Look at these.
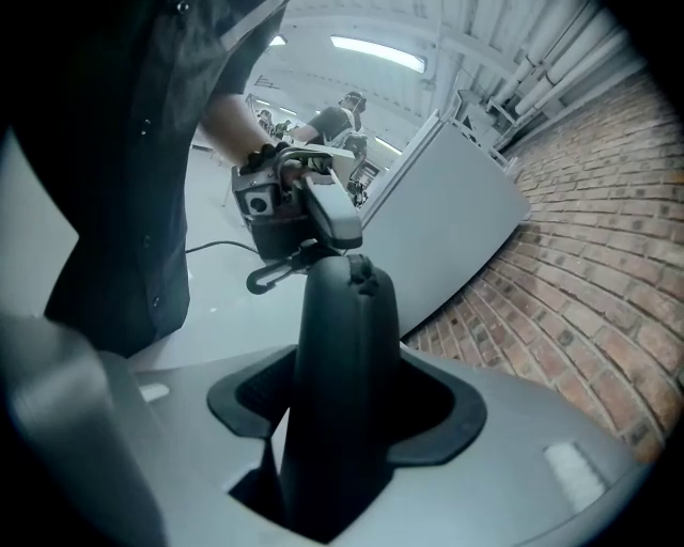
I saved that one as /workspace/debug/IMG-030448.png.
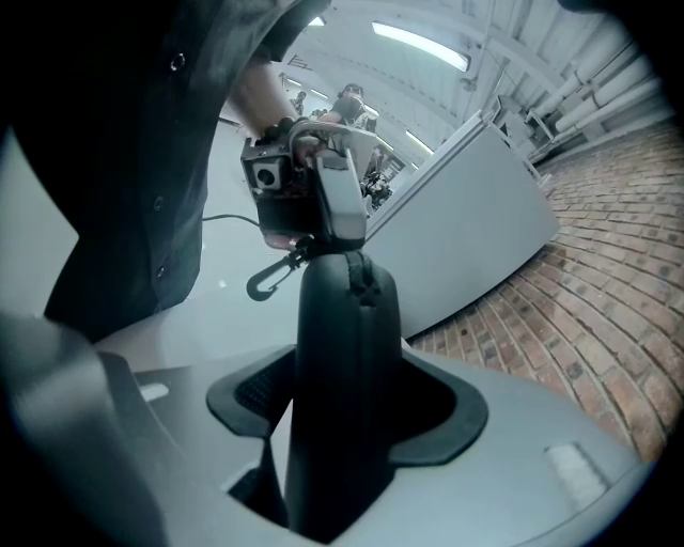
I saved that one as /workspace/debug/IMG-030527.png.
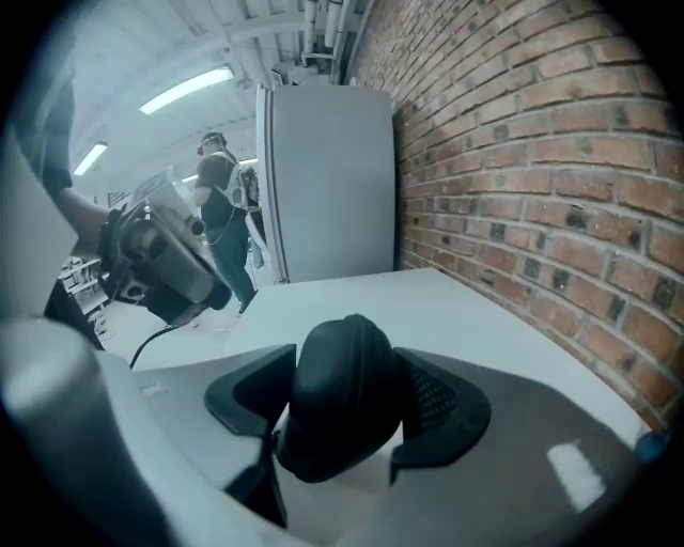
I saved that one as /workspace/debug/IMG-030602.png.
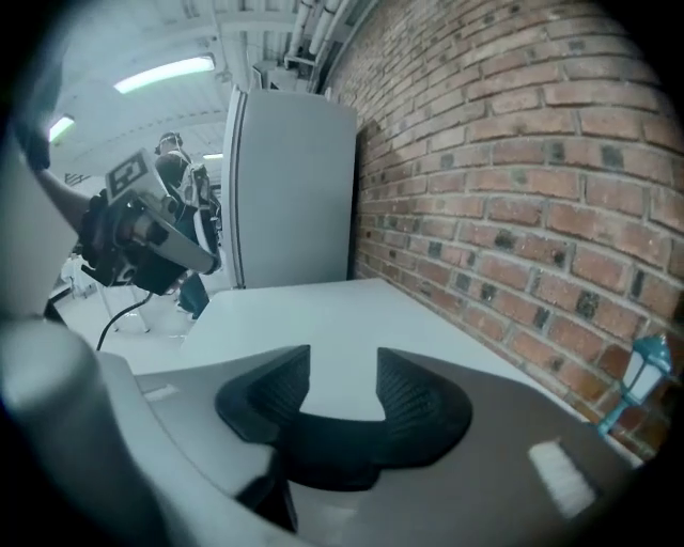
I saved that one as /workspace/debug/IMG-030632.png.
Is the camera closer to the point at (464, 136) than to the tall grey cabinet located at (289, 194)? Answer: Yep.
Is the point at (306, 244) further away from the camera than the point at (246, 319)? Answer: Yep.
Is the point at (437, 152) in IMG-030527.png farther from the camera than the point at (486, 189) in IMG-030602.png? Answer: Yep.
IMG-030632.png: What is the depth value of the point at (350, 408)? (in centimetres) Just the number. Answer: 17.8
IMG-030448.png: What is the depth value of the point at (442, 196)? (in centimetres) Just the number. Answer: 53.9
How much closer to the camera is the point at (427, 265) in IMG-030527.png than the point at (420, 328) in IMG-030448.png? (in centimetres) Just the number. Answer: 18.2
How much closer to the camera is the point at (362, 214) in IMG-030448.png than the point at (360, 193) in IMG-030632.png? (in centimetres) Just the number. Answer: 12.0
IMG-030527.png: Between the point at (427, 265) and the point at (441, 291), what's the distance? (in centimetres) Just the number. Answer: 12.5
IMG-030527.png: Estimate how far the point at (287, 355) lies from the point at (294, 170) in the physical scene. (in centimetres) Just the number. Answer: 16.6
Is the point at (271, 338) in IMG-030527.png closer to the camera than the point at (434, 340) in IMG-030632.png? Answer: Yep.
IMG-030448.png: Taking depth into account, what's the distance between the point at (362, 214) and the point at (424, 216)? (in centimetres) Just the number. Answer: 24.7
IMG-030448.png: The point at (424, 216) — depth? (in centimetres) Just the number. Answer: 58.6
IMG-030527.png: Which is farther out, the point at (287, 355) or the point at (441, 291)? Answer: point at (441, 291)
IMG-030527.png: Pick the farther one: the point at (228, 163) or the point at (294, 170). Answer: point at (228, 163)
